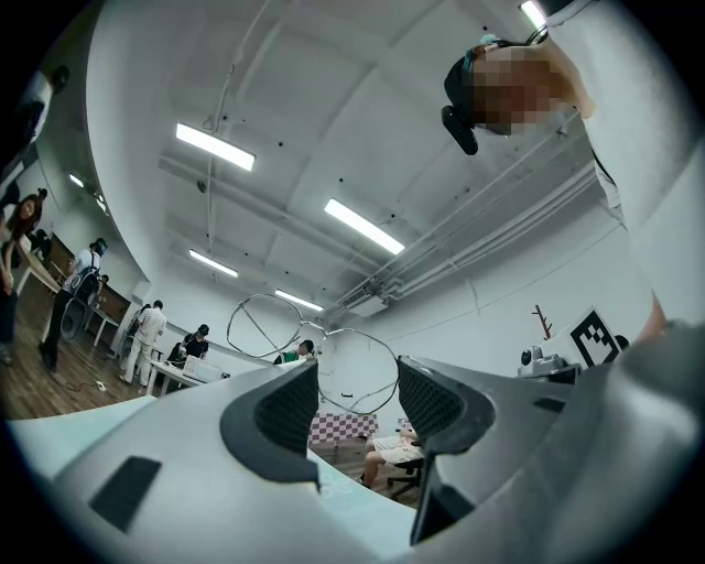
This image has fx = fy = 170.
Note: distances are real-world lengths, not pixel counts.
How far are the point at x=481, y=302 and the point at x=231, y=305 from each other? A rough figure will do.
558 cm

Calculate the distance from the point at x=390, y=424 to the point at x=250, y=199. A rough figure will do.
467 cm

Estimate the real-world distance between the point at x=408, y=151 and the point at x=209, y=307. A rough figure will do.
541 cm

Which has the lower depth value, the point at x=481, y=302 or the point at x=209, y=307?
the point at x=481, y=302

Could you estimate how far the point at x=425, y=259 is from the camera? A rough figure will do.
324 cm

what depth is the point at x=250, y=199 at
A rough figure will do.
247 cm

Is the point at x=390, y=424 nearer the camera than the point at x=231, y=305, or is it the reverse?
the point at x=390, y=424

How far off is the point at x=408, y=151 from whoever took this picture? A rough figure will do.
196 cm

